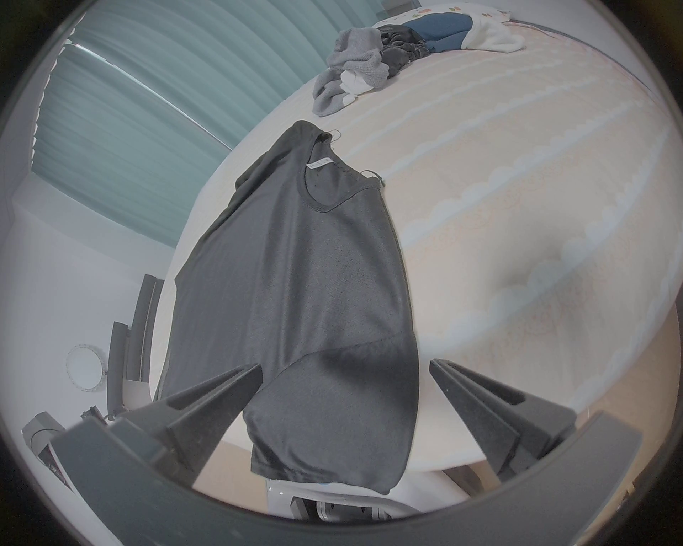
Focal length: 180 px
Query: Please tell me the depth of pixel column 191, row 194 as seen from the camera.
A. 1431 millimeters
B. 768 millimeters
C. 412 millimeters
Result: A.
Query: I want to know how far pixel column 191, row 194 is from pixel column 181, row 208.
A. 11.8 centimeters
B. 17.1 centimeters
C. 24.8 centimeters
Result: C.
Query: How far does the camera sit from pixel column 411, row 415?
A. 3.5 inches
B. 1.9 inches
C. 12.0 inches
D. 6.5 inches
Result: A.
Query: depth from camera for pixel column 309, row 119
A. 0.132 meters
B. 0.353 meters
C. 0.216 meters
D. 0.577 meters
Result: B.
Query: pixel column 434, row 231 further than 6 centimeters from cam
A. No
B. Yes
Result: B.
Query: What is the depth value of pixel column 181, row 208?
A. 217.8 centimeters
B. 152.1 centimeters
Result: B.
